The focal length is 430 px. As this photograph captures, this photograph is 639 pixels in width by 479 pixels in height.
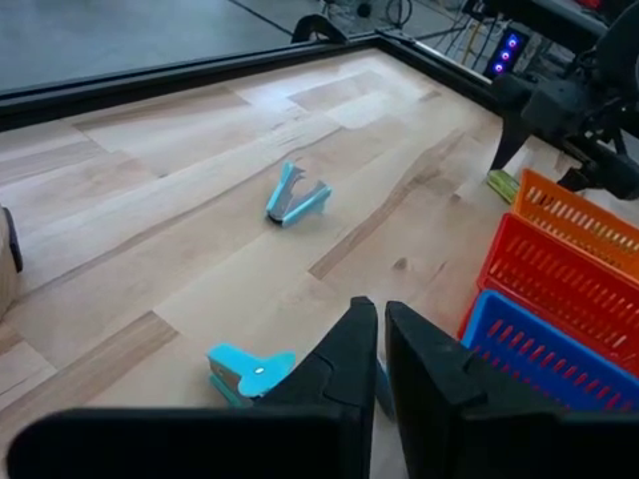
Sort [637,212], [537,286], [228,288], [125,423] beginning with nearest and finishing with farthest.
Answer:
[125,423] → [228,288] → [537,286] → [637,212]

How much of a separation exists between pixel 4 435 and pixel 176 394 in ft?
0.246

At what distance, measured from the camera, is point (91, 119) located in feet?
1.279

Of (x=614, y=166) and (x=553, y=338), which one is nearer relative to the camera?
(x=553, y=338)

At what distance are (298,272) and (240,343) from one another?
0.074m

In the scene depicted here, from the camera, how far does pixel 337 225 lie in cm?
36.5

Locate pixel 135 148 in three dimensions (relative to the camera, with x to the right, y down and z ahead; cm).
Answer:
(-15.6, -7.7, 37.3)

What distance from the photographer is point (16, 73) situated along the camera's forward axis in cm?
188.3

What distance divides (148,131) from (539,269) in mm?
365

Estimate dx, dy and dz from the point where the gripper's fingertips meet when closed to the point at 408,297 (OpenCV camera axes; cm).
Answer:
(5.2, 2.4, 21.9)

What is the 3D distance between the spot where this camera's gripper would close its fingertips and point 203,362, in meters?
0.171

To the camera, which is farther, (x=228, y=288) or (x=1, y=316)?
(x=228, y=288)

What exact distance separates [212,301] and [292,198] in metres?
0.122

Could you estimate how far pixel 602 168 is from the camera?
408 millimetres

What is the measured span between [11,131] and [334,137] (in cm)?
29.6

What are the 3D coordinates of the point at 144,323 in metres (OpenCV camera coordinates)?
(-0.103, 0.050, 0.259)

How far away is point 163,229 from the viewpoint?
1.029 ft

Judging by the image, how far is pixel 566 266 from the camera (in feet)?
1.131

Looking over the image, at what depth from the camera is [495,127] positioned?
0.667 metres

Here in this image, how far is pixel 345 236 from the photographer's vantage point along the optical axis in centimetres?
35.8

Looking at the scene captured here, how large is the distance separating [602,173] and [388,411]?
13.03 inches

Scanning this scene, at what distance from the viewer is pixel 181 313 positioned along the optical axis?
27.0 centimetres

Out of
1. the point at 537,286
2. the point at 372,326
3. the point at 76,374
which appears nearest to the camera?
the point at 372,326

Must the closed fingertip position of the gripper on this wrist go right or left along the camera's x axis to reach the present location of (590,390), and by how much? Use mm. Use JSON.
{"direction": "right", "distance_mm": 151}

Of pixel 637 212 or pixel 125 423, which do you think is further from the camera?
pixel 637 212

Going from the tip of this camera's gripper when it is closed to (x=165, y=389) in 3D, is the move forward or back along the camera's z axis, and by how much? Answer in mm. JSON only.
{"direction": "forward", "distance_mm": 126}

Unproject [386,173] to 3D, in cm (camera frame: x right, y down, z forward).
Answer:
(7.1, -6.9, 45.0)
